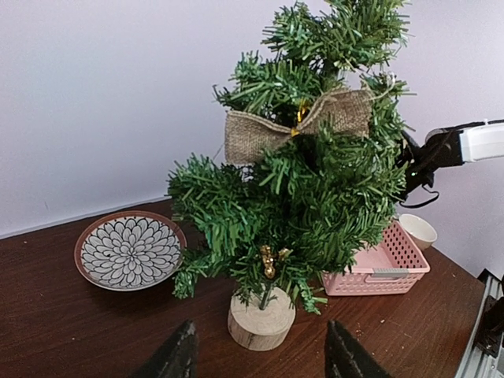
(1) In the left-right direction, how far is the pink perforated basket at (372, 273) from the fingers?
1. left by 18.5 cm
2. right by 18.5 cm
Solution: 2
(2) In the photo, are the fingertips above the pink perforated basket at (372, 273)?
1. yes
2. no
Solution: 2
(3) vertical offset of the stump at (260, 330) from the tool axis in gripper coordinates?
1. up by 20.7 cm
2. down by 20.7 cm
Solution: 2
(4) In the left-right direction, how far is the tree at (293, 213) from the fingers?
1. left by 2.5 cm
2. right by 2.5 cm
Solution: 2
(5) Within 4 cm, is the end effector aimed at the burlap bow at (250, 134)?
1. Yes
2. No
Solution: 2
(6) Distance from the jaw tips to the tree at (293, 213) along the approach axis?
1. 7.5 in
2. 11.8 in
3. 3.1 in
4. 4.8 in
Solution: 4
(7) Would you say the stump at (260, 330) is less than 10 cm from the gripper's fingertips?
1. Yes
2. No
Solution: 2
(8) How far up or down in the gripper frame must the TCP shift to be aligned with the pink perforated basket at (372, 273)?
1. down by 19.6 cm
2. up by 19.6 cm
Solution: 1
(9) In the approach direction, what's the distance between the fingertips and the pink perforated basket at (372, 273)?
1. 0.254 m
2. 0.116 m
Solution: 1
